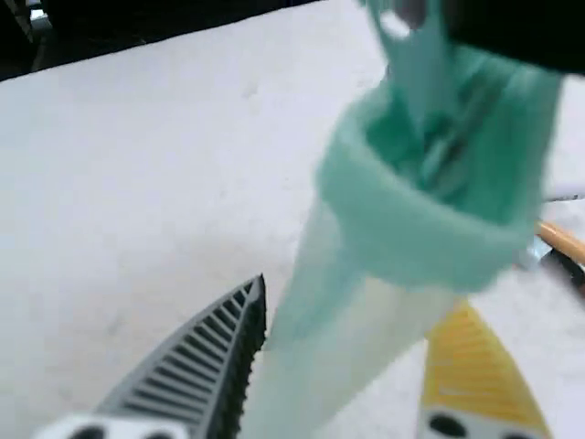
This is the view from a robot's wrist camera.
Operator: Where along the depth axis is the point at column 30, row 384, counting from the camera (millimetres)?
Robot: 263 millimetres.
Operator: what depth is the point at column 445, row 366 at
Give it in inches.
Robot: 3.7 inches.
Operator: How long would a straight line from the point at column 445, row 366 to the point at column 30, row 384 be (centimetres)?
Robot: 27.1 centimetres.
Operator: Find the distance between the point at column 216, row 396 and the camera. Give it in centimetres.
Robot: 8.7 centimetres.
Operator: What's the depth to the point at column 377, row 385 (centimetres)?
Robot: 25.1 centimetres.
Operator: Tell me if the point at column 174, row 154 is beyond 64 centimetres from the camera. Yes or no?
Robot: No.
